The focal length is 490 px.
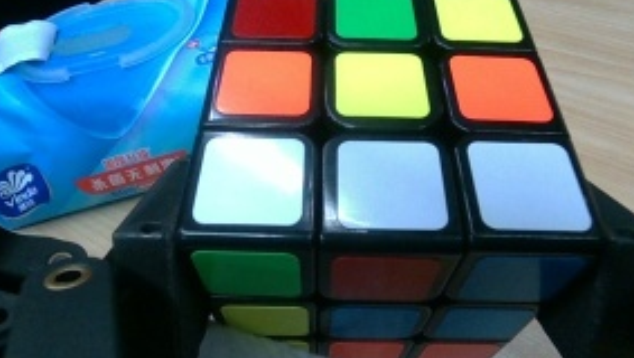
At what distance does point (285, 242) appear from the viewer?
0.066m

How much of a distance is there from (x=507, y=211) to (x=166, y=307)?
5.0cm

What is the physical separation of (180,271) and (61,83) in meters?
0.216

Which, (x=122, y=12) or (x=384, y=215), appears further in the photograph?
(x=122, y=12)

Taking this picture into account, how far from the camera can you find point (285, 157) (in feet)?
0.240

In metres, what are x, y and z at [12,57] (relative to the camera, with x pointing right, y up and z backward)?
(-0.164, 0.066, -0.257)

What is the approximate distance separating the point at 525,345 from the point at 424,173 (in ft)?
0.492

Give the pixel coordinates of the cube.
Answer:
(377, 164)

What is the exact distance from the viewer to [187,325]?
7.5cm

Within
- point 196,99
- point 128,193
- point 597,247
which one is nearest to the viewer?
point 597,247

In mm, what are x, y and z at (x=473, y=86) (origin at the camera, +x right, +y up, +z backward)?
(26, 16, -82)

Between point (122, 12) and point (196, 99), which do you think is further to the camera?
point (122, 12)

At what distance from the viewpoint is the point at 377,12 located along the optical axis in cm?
9.2

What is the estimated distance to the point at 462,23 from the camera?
0.090m

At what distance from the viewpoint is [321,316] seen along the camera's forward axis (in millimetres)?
86

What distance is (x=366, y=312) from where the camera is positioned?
0.084 m

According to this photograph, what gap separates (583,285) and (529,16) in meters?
0.320

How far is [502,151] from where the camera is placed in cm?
7.5
